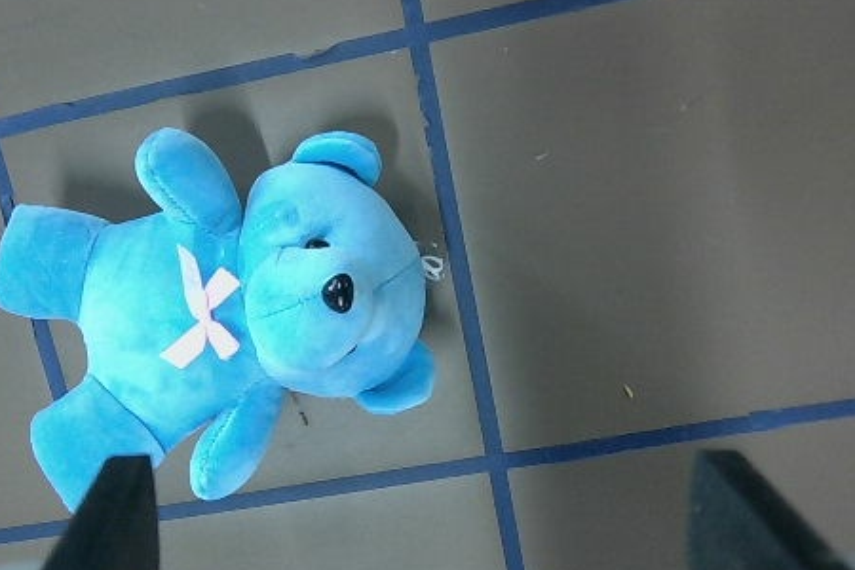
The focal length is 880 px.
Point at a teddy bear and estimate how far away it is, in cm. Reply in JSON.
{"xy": [228, 308], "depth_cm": 41.6}
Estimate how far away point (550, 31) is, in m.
0.44
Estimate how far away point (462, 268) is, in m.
0.46
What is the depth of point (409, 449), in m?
0.48
